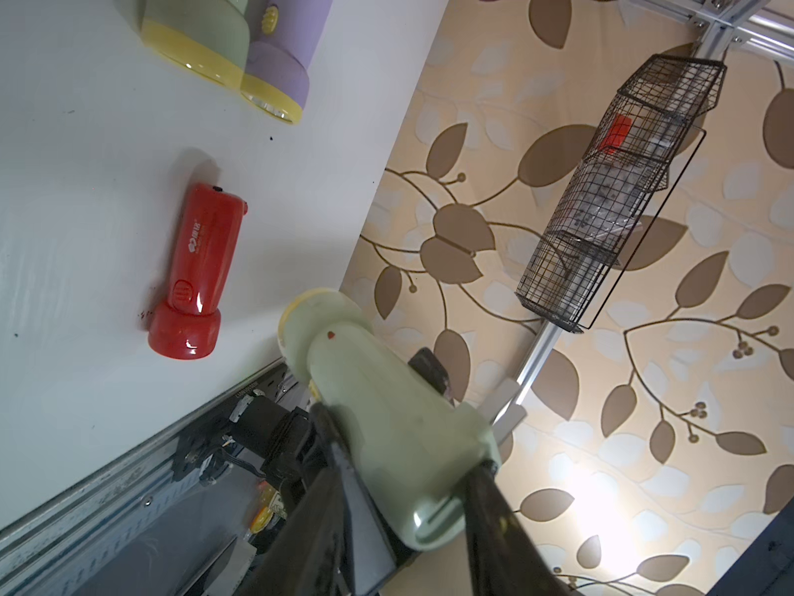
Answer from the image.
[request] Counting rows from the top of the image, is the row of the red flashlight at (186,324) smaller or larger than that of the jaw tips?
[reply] smaller
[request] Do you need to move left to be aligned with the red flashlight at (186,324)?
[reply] yep
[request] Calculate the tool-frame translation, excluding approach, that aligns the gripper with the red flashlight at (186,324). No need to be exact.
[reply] left: 16 centimeters, then down: 4 centimeters
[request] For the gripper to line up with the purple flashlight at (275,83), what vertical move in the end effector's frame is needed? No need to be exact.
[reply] up: 11 centimeters
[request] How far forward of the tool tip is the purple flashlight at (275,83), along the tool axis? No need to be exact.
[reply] 19 centimeters
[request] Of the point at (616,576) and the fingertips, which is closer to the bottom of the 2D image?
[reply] the point at (616,576)
